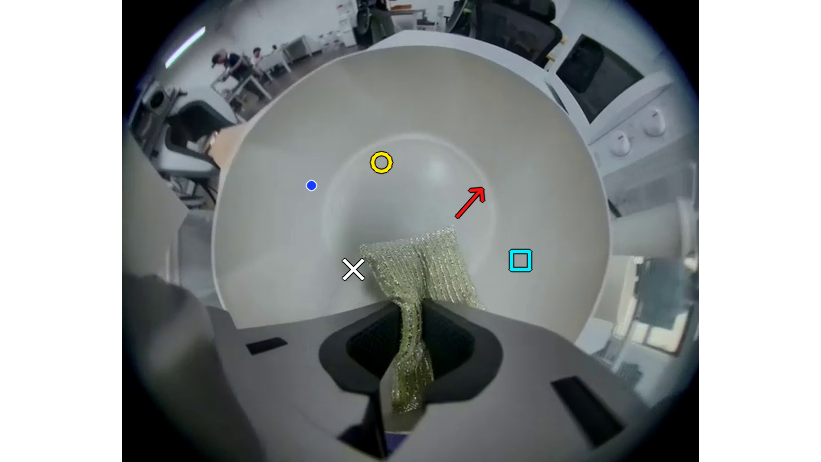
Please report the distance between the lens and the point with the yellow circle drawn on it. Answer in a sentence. The depth of the point with the yellow circle drawn on it is 13.3 centimetres.
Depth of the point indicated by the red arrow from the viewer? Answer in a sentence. The distance from the camera to the point indicated by the red arrow is 12.6 centimetres.
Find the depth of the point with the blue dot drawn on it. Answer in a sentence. The estimated depth of the point with the blue dot drawn on it from the camera is 12.5 centimetres.
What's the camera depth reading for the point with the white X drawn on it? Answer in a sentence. Along the camera's viewing axis, the point with the white X drawn on it is 11.7 centimetres out.
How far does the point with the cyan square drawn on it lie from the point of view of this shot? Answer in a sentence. Looking through the camera, the point with the cyan square drawn on it is about 11.4 centimetres away.
